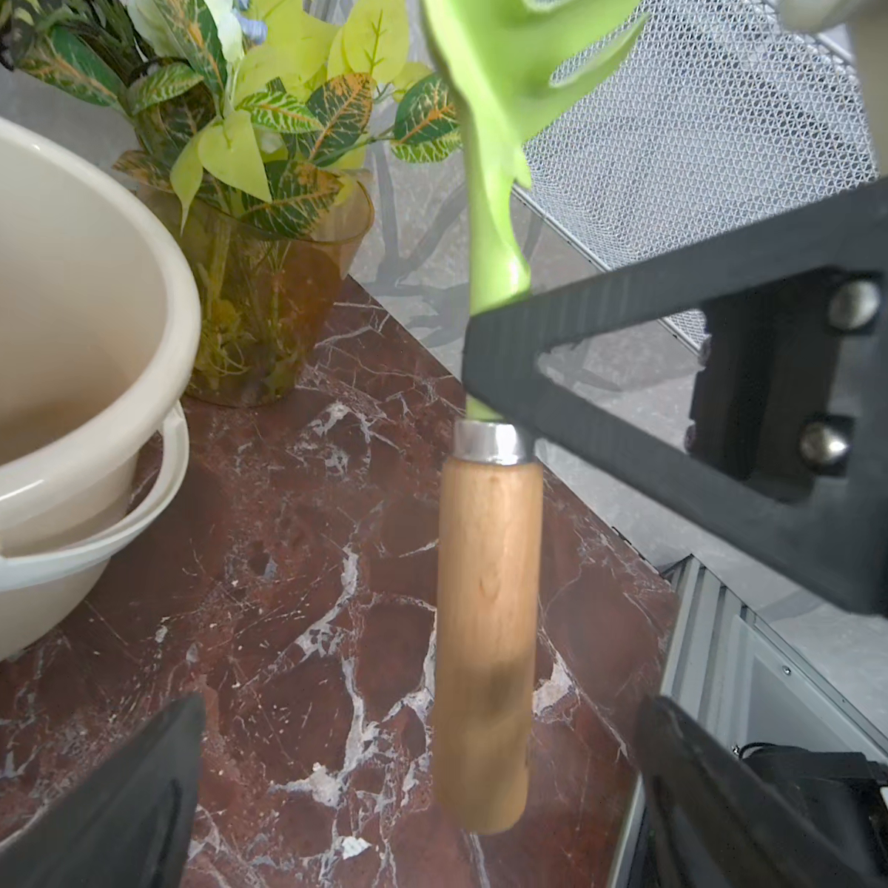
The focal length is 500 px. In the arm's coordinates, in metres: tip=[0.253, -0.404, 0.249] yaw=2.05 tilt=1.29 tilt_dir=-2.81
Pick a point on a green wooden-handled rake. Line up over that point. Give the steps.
Green wooden-handled rake: at (489, 614)
Spot straight below the gripper: (209, 877)
Error right in the picture ≈ 0.011 m
Error up in the picture ≈ 0.017 m
Picture right, in the arm's axes = (cos(yaw), sin(yaw)) = (cos(2.05), sin(2.05)) = (-0.461, 0.887)
Picture up, in the arm's axes = (-sin(yaw), cos(yaw)) = (-0.887, -0.461)
Move = error right × picture right + error up × picture up = 0.011 × (-0.461, 0.887) + 0.017 × (-0.887, -0.461) = (-0.020, 0.002) m
New position = tip + move = (0.253, -0.404) + (-0.020, 0.002) = (0.233, -0.402) m
Length of the move = √((-0.020)² + 0.002²) = 0.02010 m
Lined up before the move (within 0.02 m)? 0.02010 ≥ 0.02, so no
